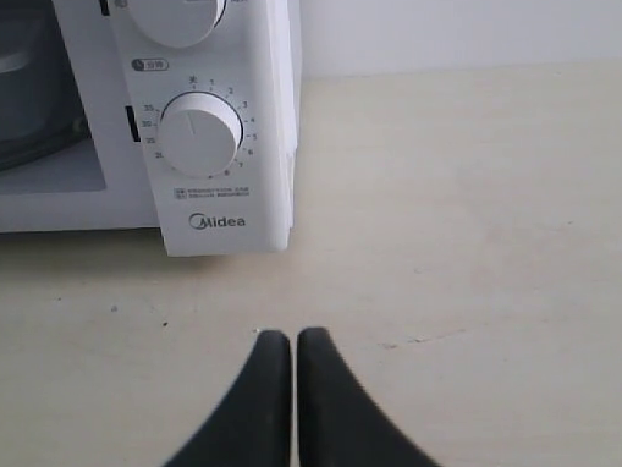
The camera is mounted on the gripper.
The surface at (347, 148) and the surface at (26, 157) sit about 261 millimetres from each other.
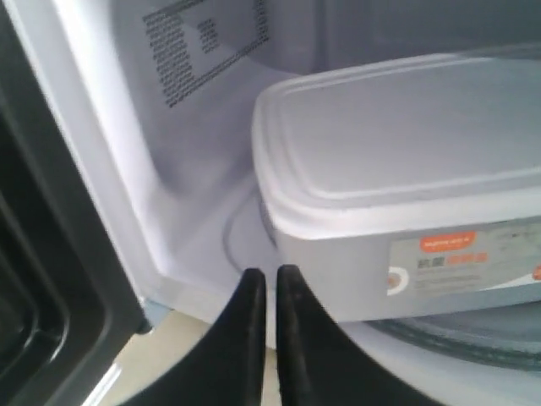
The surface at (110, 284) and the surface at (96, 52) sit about 112 millimetres from each other.
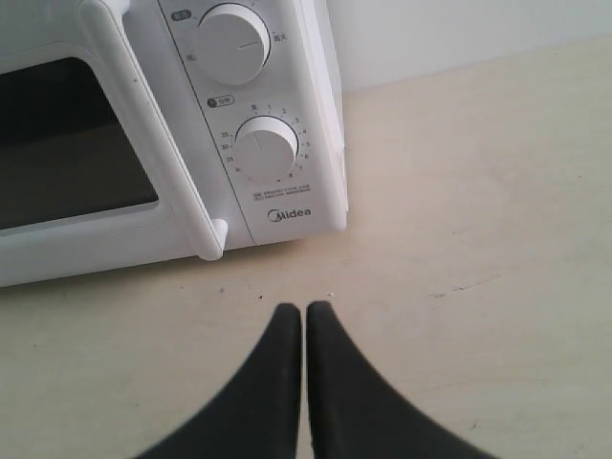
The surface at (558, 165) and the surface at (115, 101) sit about 365 millimetres from each other.
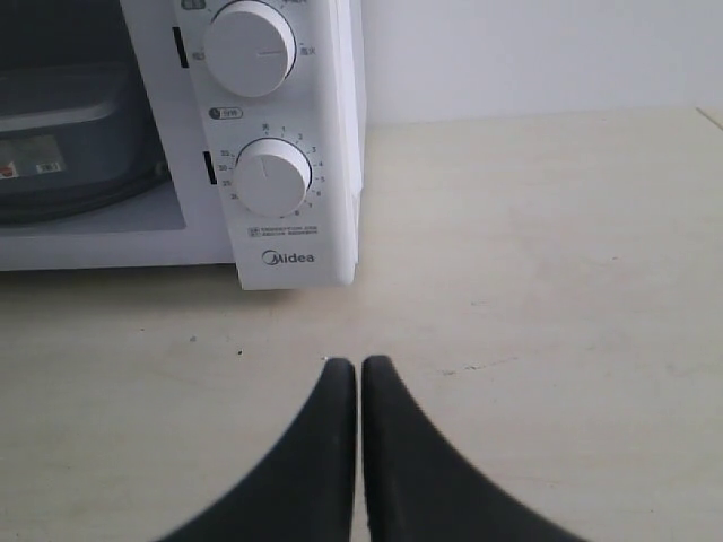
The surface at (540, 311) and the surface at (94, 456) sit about 290 millimetres from each other.
